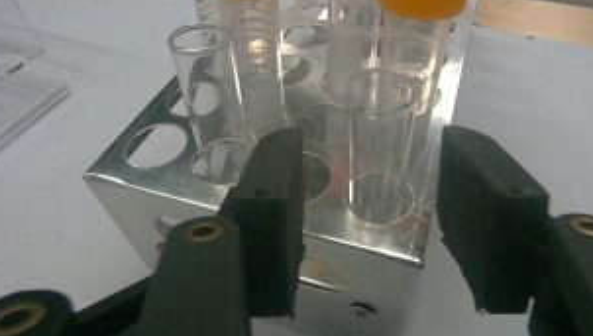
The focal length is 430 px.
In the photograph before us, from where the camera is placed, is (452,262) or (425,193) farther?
(452,262)

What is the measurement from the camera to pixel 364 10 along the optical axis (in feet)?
0.394

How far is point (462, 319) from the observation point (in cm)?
16.5

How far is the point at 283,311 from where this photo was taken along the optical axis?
0.274 ft

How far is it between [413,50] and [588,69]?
0.237m

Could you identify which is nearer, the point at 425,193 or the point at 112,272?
the point at 425,193

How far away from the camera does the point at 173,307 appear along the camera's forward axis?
0.191 feet

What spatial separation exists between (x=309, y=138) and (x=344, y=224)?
0.110 feet

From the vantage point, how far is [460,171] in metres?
0.088

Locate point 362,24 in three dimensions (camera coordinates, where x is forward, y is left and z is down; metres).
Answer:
(0.123, -0.019, -0.042)

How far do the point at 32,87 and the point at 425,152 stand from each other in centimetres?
24.4

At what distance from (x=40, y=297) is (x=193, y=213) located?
2.45 inches

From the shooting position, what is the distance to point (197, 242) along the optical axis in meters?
0.072

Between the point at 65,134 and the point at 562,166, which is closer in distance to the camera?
the point at 562,166

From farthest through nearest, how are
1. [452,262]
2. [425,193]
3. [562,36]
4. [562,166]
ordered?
[562,36], [562,166], [452,262], [425,193]

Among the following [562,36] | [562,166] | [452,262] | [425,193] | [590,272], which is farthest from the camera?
[562,36]

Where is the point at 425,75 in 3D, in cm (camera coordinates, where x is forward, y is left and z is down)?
(10.8, -3.3, -2.4)

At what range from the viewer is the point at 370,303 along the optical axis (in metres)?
0.129

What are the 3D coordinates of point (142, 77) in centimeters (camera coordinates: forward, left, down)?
(28.9, 9.9, -5.9)

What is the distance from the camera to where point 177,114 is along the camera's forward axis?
14.8 centimetres

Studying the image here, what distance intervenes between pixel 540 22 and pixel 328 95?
11.43 inches

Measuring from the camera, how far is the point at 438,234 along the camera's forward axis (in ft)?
0.630

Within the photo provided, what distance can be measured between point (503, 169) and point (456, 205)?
0.015m
